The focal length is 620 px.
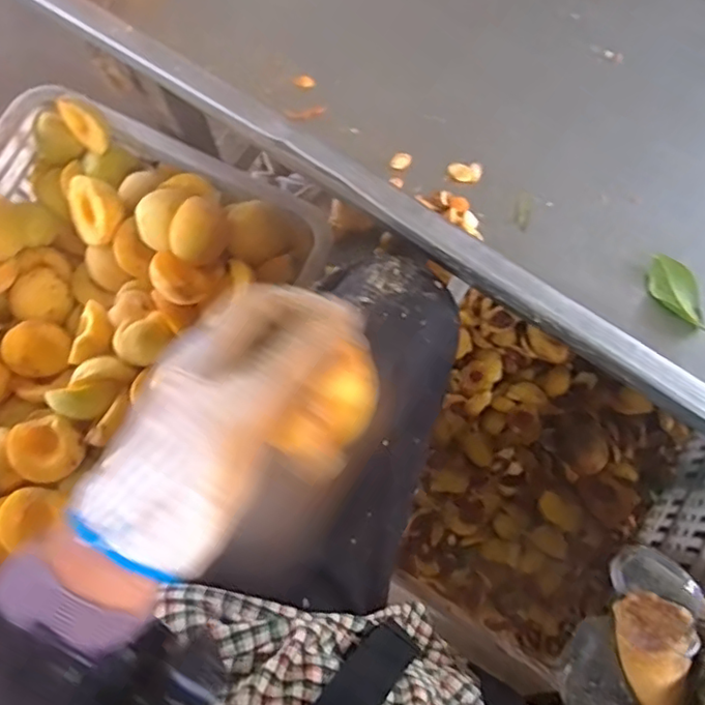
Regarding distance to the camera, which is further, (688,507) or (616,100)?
(688,507)

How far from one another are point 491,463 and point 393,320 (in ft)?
1.160

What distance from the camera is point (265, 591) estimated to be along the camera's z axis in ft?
1.236

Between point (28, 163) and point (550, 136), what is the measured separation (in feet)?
1.703

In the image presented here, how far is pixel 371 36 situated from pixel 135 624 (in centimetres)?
49.3

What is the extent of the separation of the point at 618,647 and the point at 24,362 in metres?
0.565

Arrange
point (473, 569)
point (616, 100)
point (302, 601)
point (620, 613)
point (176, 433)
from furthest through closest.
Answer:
point (473, 569), point (616, 100), point (302, 601), point (176, 433), point (620, 613)

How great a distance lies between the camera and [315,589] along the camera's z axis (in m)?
0.390

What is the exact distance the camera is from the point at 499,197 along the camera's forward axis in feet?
1.829

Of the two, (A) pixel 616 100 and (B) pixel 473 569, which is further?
(B) pixel 473 569

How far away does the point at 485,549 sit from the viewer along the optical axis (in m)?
0.676

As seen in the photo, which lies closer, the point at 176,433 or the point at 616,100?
the point at 176,433

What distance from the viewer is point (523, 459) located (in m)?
0.680

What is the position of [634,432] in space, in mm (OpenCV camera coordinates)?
(308, 87, 671)

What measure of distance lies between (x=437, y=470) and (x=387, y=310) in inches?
13.59

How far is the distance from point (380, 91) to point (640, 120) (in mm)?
226

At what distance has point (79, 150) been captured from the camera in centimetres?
62.2

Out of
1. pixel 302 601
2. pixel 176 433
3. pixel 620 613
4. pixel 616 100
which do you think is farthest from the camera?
pixel 616 100

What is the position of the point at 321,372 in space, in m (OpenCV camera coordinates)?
(-0.013, 0.008, 0.263)

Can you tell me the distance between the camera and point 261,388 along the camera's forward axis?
0.252 m

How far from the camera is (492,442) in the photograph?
2.246 ft

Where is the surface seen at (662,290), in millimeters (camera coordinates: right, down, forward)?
(221, -44, 436)

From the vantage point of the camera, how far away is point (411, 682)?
366 millimetres
